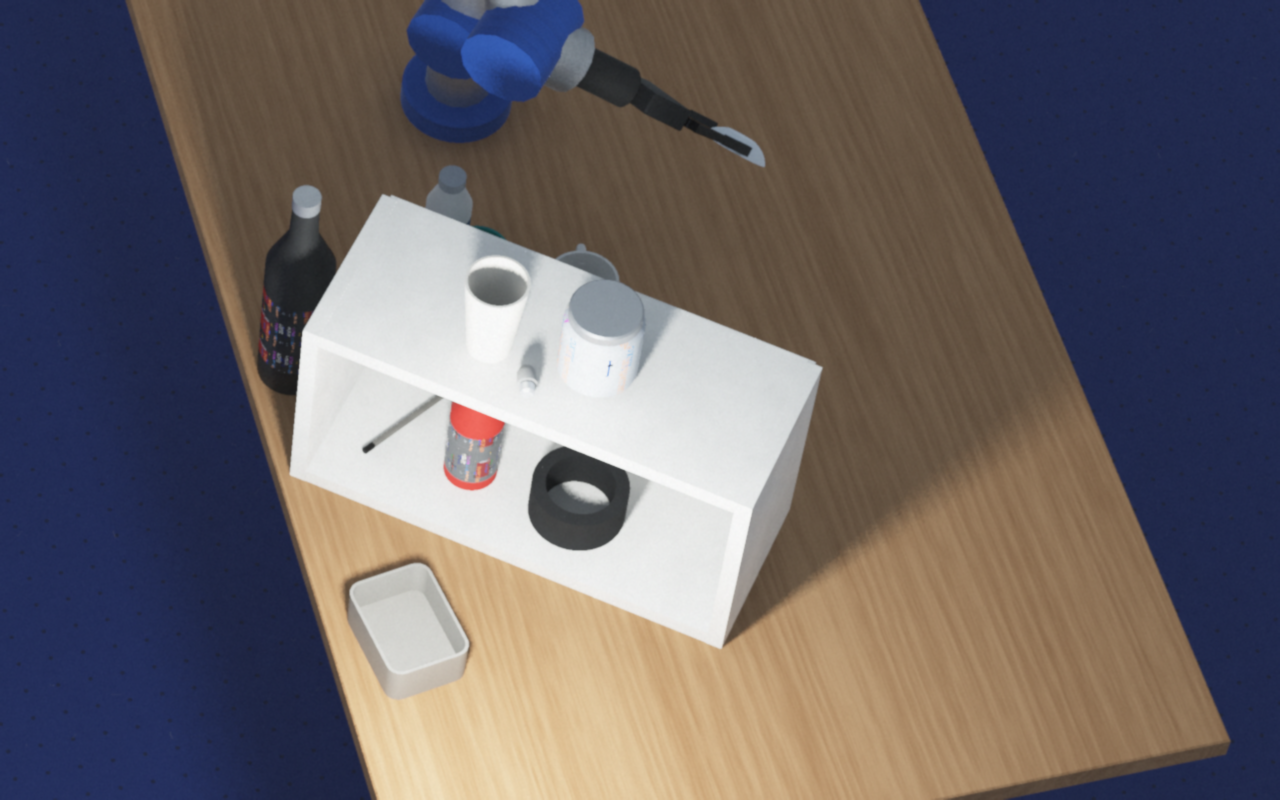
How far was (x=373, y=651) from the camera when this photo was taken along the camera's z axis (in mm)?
5323

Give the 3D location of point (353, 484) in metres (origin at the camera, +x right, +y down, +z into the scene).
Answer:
(-0.307, 0.091, 5.464)

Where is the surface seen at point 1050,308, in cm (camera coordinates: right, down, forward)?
(55.0, -12.3, 682.4)

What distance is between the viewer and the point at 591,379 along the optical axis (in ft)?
17.181

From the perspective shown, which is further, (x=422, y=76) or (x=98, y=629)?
(x=98, y=629)

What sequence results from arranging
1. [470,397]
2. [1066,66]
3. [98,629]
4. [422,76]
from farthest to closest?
[1066,66]
[98,629]
[422,76]
[470,397]

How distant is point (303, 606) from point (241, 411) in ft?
1.018

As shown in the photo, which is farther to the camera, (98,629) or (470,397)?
(98,629)

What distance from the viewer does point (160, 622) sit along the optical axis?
637.4 centimetres

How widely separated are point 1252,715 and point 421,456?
56.96 inches

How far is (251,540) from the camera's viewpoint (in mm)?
6462

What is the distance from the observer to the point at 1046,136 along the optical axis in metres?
7.001

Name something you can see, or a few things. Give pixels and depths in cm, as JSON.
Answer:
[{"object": "bottle", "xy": [292, 292], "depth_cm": 539.9}, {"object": "pencil", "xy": [401, 424], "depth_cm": 550.9}]

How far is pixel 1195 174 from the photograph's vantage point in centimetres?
698.9

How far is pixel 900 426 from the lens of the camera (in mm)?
5611

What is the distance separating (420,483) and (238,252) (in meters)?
0.375

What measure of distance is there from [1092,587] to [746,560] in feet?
1.384

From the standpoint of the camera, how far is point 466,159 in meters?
5.767
